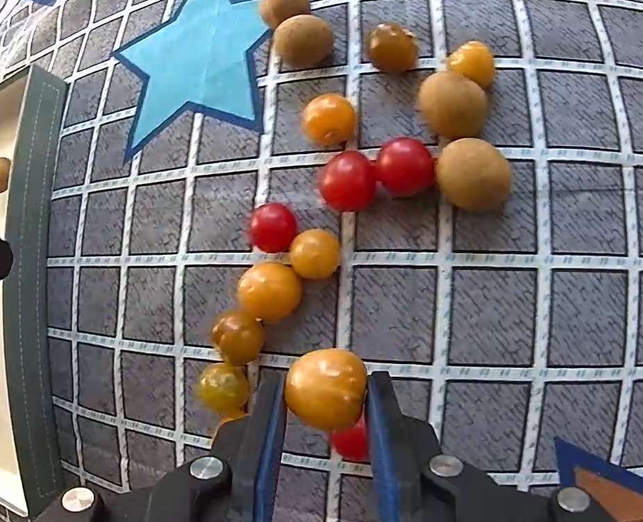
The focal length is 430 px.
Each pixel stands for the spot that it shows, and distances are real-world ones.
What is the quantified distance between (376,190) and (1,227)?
0.883 feet

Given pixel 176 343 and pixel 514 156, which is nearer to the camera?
pixel 514 156

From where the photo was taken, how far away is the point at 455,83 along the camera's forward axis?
0.145 m

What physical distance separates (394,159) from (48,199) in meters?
0.218

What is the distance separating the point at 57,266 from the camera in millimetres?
227

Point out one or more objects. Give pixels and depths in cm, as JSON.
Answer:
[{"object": "round orange-yellow cherry tomato", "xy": [326, 387], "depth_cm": 11.0}]

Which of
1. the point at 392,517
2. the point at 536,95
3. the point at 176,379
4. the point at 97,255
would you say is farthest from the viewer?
the point at 97,255

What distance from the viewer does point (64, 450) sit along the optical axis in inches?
8.51

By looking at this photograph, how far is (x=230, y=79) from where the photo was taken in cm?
20.1

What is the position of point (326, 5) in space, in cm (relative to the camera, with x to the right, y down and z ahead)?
(0.3, -12.9, 18.8)

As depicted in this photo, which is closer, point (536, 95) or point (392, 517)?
point (392, 517)

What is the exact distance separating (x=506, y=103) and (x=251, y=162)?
11.6cm

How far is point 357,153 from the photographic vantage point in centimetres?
16.3

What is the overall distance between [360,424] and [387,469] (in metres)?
0.076

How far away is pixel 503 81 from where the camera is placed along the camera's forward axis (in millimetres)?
160

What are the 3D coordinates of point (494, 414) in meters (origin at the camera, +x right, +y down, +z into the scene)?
(0.067, 0.059, 0.149)

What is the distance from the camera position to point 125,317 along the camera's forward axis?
20.5 centimetres

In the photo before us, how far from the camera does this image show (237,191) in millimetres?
192
